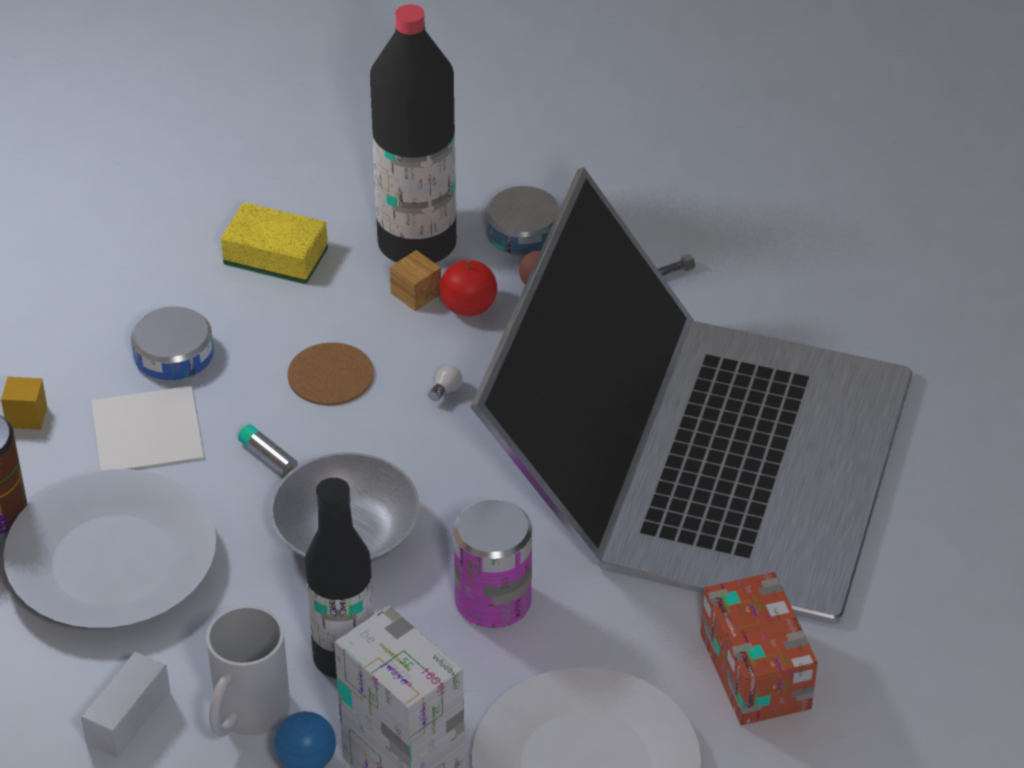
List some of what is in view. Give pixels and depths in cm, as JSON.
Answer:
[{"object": "can", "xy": [520, 219], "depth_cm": 286.0}]

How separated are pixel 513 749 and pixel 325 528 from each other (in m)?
0.27

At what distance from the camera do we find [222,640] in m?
2.39

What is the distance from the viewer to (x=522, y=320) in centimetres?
252.8

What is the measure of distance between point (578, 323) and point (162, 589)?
48.8cm

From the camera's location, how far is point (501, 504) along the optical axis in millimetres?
2460

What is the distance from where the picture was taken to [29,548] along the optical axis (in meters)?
2.55

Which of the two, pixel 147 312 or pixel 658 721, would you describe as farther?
pixel 147 312

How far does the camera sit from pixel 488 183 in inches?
116.37

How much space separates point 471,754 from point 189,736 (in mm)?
261

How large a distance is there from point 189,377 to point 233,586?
29.1 cm

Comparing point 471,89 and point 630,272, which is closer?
point 630,272

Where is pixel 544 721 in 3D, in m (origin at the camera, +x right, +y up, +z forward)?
(0.030, -0.312, 2.411)

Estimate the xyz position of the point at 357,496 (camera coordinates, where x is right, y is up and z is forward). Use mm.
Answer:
(-155, -113, 2607)

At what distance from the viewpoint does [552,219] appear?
2.86 metres

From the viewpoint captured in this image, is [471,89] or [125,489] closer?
[125,489]

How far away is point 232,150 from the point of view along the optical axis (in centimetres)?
299.6

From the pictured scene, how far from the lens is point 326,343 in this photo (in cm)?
276.6
